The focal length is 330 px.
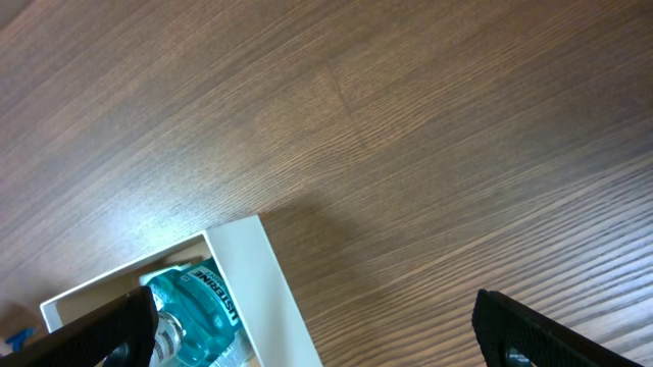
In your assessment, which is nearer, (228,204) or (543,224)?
(543,224)

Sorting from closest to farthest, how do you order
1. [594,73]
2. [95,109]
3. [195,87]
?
[594,73] < [195,87] < [95,109]

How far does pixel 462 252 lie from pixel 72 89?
1.606 ft

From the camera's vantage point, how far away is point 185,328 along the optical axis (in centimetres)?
22.6

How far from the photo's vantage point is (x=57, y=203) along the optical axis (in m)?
0.417

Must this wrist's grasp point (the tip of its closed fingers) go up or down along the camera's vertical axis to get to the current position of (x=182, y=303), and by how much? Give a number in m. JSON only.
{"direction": "down", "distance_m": 0.051}

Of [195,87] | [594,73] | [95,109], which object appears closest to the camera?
[594,73]

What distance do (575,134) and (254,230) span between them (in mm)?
313

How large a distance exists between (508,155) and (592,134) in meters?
0.070

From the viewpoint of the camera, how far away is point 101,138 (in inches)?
15.77

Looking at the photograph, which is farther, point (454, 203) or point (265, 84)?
point (265, 84)

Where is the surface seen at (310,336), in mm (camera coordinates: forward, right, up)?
(349, -14, -164)

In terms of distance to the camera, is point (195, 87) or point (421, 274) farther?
point (195, 87)

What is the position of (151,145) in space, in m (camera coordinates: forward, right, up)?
(0.385, -0.201, 0.043)

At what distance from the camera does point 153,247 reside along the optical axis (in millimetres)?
388

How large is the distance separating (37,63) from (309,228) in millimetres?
410

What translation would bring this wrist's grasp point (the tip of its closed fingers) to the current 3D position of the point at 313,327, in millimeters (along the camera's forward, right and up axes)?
(253, -10, -119)

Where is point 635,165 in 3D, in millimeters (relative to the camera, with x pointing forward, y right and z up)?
(283, 269, 14)

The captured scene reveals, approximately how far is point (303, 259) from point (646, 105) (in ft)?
1.109

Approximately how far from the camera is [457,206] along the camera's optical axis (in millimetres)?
315

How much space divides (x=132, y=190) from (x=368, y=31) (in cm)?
32.3

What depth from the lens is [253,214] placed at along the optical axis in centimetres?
36.0

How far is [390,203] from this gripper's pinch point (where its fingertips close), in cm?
24.3

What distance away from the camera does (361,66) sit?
1.087 ft

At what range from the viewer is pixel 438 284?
32.1cm

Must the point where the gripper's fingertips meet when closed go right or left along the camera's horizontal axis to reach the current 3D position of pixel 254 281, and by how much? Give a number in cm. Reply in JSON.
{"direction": "left", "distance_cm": 6.1}

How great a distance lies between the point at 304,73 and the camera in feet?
1.130
